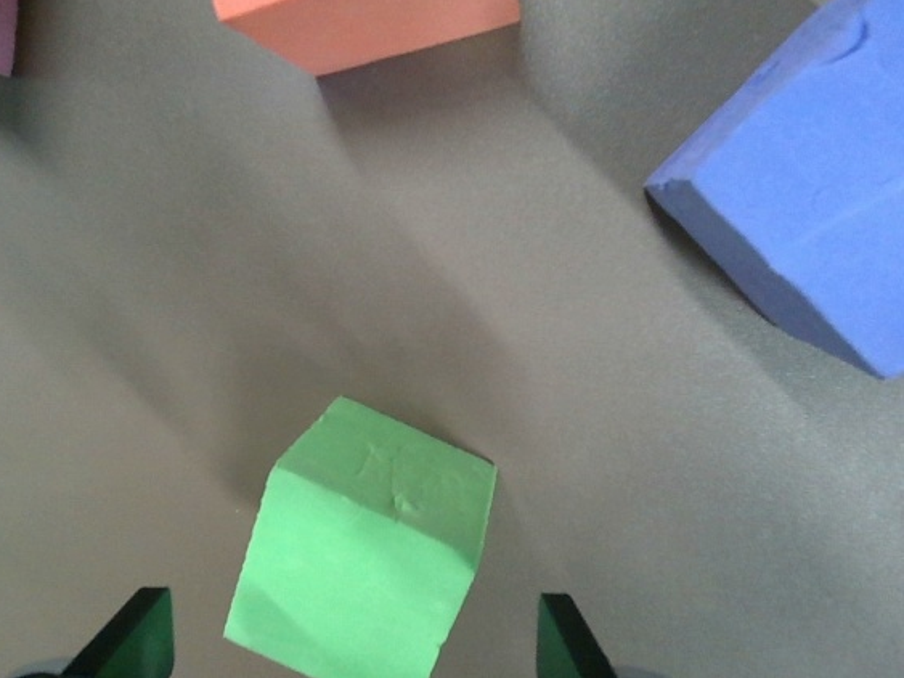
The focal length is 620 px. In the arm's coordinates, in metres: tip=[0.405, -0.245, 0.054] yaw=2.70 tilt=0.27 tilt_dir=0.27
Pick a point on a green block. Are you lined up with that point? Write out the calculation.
Green block: at (370, 527)
Spot straight below the gripper: (359, 615)
Gap right in the picture ~ 0.004 m
Gap up in the picture ~ 0.026 m
Picture right, in the arm's axes = (cos(yaw), sin(yaw)) = (cos(2.70), sin(2.70)) = (-0.904, 0.427)
Picture up, in the arm's axes = (-sin(yaw), cos(yaw)) = (-0.427, -0.904)
Move = gap right * picture right + gap up * picture up = 0.004 * (-0.904, 0.427) + 0.026 * (-0.427, -0.904) = (-0.015, -0.022) m
Target = tip + move = (0.405, -0.245) + (-0.015, -0.022) = (0.390, -0.267) m
Length of the move = sqrt((-0.015)**2 + (-0.022)**2) = 0.027 m
Lined up (within 0.02 m)? 0.027 >= 0.02, so no
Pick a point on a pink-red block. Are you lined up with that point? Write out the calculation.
Pink-red block: at (328, 36)
Spot straight below the gripper: (359, 615)
Gap right in the picture ~ -0.009 m
Gap up in the picture ~ 0.147 m
Picture right, in the arm's axes = (cos(yaw), sin(yaw)) = (cos(2.70), sin(2.70)) = (-0.904, 0.427)
Picture up, in the arm's axes = (-sin(yaw), cos(yaw)) = (-0.427, -0.904)
Move = gap right * picture right + gap up * picture up = -0.009 * (-0.904, 0.427) + 0.147 * (-0.427, -0.904) = (-0.055, -0.137) m
Target = tip + move = (0.405, -0.245) + (-0.055, -0.137) = (0.350, -0.382) m
Length of the move = sqrt((-0.055)**2 + (-0.137)**2) = 0.148 m
Lined up (within 0.02 m)? 0.148 >= 0.02, so no
